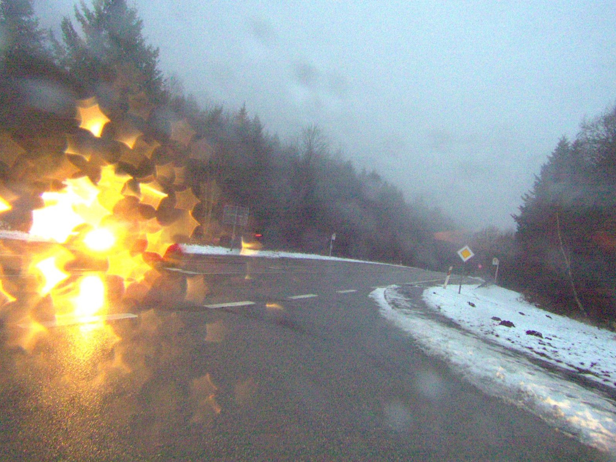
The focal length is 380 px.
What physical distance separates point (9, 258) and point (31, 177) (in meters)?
26.8

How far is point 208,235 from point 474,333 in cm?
2871

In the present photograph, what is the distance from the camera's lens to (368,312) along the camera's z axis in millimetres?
9479

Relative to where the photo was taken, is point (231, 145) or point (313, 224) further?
point (313, 224)

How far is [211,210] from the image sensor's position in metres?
33.9

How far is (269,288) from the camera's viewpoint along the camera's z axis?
1128cm

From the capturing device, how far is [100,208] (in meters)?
30.4

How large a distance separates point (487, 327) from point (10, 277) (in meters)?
10.1

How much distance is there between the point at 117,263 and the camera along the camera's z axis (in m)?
11.4

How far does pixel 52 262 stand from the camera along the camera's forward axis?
417 inches

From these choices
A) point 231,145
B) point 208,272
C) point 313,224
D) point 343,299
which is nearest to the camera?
point 343,299

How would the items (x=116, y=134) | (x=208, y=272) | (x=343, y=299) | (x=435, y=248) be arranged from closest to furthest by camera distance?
(x=343, y=299), (x=208, y=272), (x=435, y=248), (x=116, y=134)

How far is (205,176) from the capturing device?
33.9 meters

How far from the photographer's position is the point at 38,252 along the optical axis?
12.6 meters

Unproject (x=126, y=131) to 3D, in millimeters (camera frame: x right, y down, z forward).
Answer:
(-15570, -8214, 33877)

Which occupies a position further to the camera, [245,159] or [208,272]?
[245,159]

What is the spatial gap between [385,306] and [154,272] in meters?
7.27

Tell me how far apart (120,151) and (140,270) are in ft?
75.1

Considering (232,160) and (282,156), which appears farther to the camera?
(282,156)

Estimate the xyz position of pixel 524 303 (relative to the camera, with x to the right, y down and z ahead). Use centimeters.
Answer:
(1259, 404, 2133)

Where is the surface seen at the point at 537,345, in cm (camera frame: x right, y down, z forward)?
(440, 211, 699)

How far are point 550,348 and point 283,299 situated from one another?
5.96 m

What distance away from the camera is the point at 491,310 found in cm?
1452
